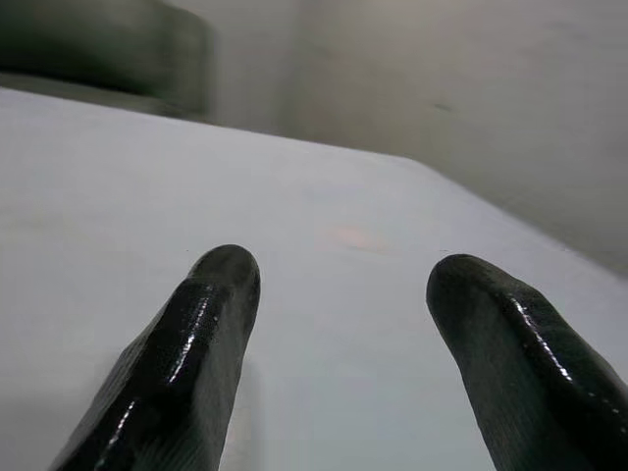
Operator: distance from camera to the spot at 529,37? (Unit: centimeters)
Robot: About 85.8 centimeters from the camera.
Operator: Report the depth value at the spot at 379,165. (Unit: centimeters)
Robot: 81.9 centimeters or so.
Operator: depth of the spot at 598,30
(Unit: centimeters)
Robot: It's 79.5 centimeters away.
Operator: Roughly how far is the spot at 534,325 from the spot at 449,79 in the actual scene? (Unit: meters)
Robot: That's roughly 1.081 meters.
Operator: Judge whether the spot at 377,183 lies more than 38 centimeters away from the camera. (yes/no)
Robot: yes
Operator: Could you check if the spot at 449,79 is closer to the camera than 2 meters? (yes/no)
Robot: yes
